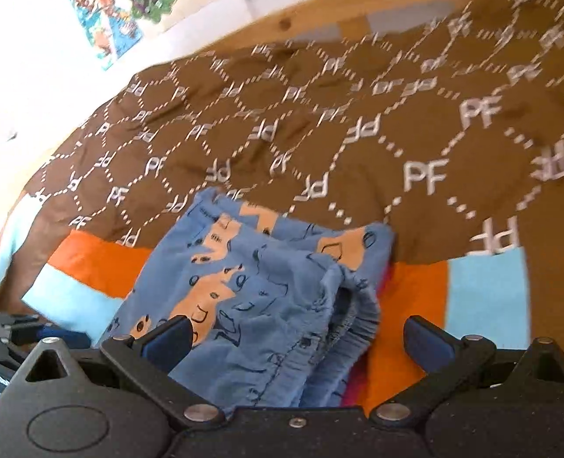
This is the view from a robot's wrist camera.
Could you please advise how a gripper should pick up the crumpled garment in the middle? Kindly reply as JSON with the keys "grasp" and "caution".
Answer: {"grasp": "Pinch a raised fold of the fabric between the fingers and lift gently", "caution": "Avoid pinching the cloth underneath along with it"}
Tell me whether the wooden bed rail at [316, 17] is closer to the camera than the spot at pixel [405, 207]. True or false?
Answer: False
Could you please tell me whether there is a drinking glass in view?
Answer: No, there isn't.
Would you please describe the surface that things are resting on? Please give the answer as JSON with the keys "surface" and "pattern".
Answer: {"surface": "A brown fabric covering with orange and light blue patches", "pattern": "White letters and dotted lines on the brown part"}
